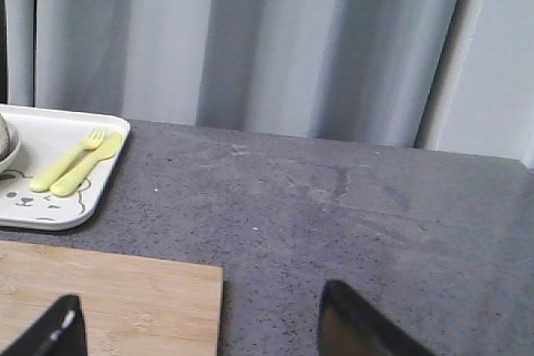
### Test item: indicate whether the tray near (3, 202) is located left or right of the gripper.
left

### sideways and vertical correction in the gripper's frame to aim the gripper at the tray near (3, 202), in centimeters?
left by 18.8 centimeters, down by 13.2 centimeters

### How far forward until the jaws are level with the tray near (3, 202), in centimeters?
about 37.9 centimeters

